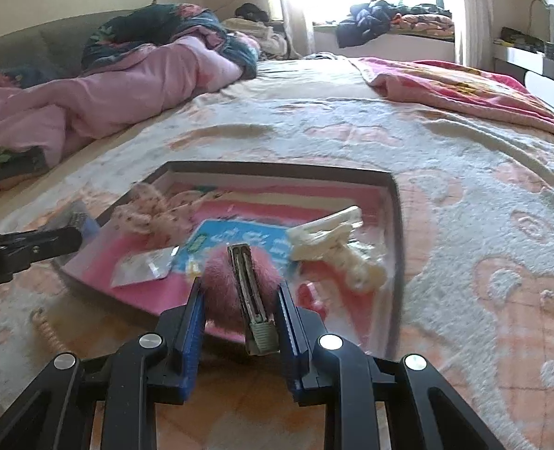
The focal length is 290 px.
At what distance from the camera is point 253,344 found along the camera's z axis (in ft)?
0.326

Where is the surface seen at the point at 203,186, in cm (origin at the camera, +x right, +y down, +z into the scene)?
(-10.2, -5.4, 38.4)

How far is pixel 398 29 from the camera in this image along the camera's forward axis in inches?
79.81

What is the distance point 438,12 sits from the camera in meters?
1.884

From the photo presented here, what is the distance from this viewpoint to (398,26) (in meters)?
2.007

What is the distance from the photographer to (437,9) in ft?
6.217

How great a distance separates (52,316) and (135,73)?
2.461 ft

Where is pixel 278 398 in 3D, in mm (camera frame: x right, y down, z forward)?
(4, 110, 158)

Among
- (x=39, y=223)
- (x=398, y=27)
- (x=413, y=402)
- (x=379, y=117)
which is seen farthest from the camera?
(x=398, y=27)

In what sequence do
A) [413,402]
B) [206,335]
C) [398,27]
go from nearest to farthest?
[413,402]
[206,335]
[398,27]

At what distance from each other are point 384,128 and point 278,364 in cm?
47.5

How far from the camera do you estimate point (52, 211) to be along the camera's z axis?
1.274 ft

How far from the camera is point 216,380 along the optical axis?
169 millimetres

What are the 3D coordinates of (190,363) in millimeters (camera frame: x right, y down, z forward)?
(-23, 39, 72)

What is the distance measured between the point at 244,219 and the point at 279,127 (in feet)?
0.981

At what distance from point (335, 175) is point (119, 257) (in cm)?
25.9

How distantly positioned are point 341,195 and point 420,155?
7.93 inches

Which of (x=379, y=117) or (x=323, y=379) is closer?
(x=323, y=379)

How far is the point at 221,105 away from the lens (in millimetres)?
762

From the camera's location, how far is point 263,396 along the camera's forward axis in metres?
0.159

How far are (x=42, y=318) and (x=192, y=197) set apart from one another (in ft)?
0.694

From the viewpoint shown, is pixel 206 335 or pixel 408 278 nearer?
pixel 206 335
